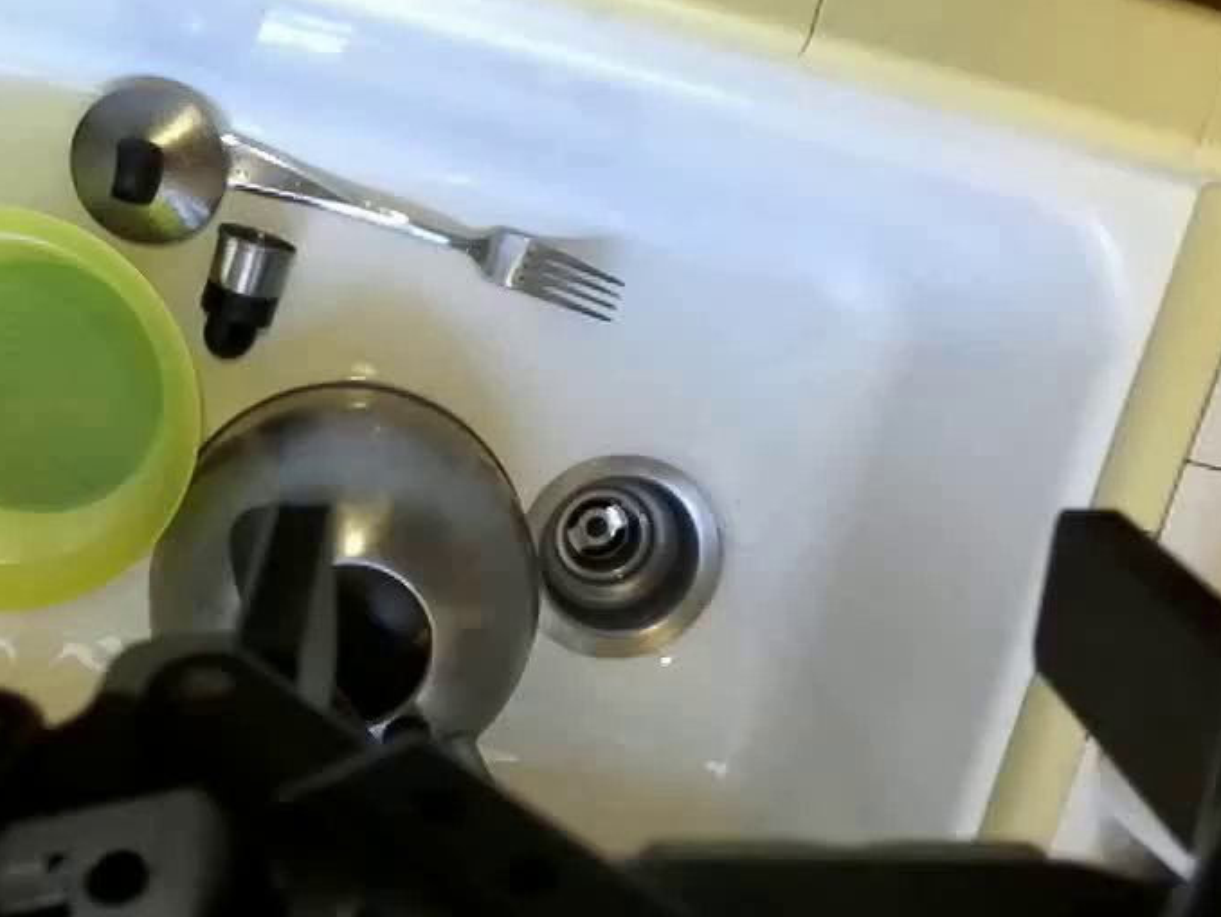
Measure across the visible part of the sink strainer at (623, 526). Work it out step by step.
Real size ≈ 10.9 cm
Opposite edges: (614, 457), (642, 653)
Size in pixels = √((642 - 614)² + (653 - 457)²) = 198 px
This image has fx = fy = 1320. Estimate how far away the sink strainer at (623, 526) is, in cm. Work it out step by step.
Distance from the camera = focal length × real size / size in pixels = 1320 × 10.9 / 198 = 72.7 cm
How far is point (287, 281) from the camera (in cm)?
65.2
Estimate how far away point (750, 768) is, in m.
0.718
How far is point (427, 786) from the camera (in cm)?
9.4
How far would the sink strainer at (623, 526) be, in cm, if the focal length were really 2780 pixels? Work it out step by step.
Distance from the camera = focal length × real size / size in pixels = 2780 × 10.9 / 198 = 153.0 cm
